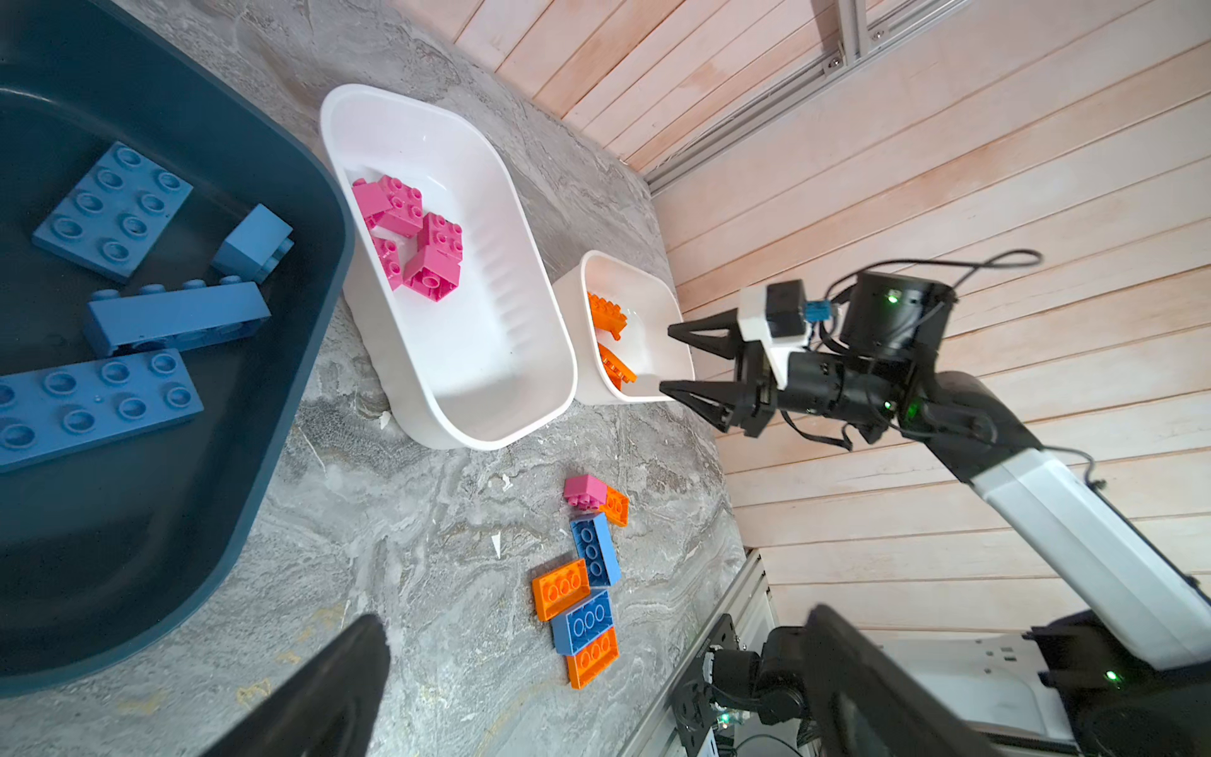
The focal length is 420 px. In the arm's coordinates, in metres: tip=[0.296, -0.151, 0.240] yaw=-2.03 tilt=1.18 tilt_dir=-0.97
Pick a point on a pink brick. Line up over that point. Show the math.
Pink brick: at (431, 272)
Spot straight below the gripper: (258, 633)
Gap right in the image ≈ 0.037 m
Gap up in the image ≈ 0.235 m
Image right, in the arm's axes = (cos(yaw), sin(yaw)) = (cos(-2.03), sin(-2.03)) = (-0.443, -0.896)
Image up, in the arm's axes = (-sin(yaw), cos(yaw)) = (0.896, -0.443)
Move = gap right × image right + gap up × image up = 0.037 × (-0.443, -0.896) + 0.235 × (0.896, -0.443) = (0.194, -0.137) m
Target = tip + move = (0.296, -0.151) + (0.194, -0.137) = (0.490, -0.288) m
Length of the move = √(0.194² + (-0.137)²) = 0.237 m
Lined up to begin with (within 0.02 m)? 0.237 ≥ 0.02, so no
